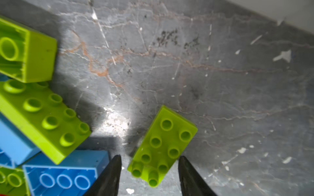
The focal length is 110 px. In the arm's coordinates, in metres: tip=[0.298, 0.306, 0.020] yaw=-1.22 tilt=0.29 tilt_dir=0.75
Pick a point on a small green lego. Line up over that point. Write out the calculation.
Small green lego: at (163, 144)
Spot straight below the gripper: (149, 160)
Error right in the picture ≈ 0.012 m
Error up in the picture ≈ 0.017 m
Picture right, in the arm's axes = (cos(yaw), sin(yaw)) = (cos(-1.22), sin(-1.22)) = (0.344, -0.939)
Picture up, in the arm's axes = (-sin(yaw), cos(yaw)) = (0.939, 0.344)
Move = error right * picture right + error up * picture up = 0.012 * (0.344, -0.939) + 0.017 * (0.939, 0.344) = (0.020, -0.005) m
New position = tip + move = (0.298, 0.306) + (0.020, -0.005) = (0.318, 0.301) m
Distance to move = sqrt(0.020^2 + (-0.005)^2) = 0.021 m
Already lined up (within 0.02 m)? 0.021 >= 0.02, so no
